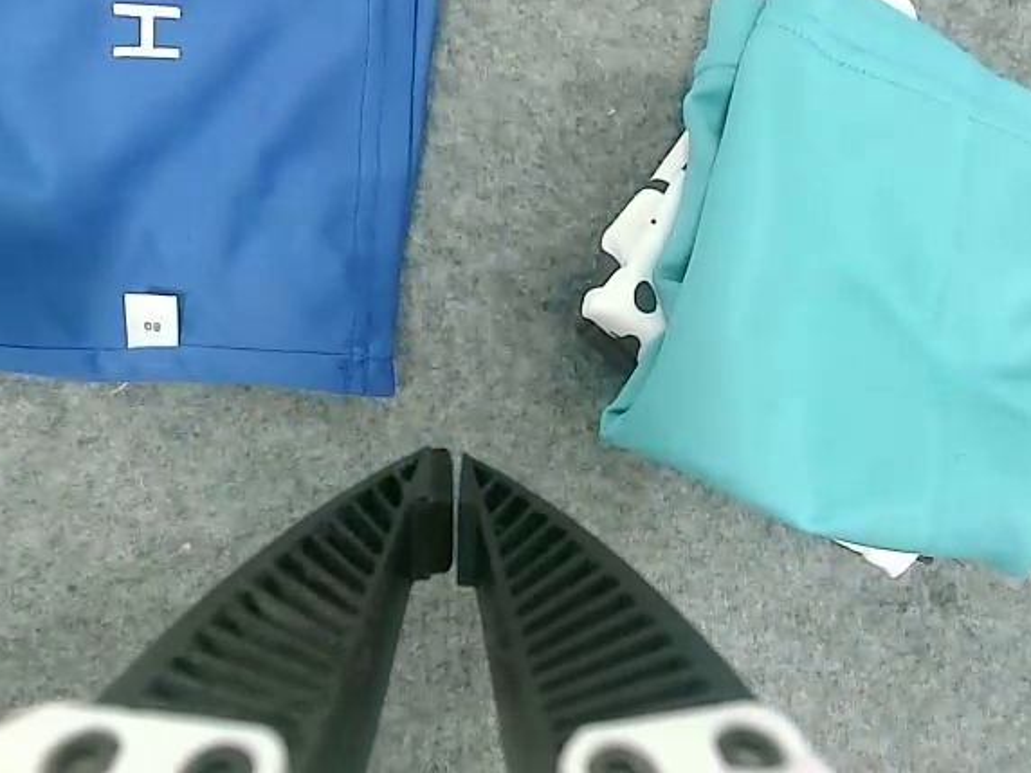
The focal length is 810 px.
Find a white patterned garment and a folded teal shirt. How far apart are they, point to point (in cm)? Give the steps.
White patterned garment: pixel (642, 251), depth: about 25.6 cm
Folded teal shirt: pixel (849, 269), depth: about 25.0 cm
Offset in the image plane: about 6.3 cm
Depth offset = 25.6 - 25.0 = 0.6 cm
Total distance = sqrt(offset in the image plane^2 + depth offset^2) = sqrt(6.3^2 + 0.6^2) = 6.3 cm
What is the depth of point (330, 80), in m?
0.259
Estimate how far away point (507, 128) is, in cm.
28.5
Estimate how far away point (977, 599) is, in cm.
32.1
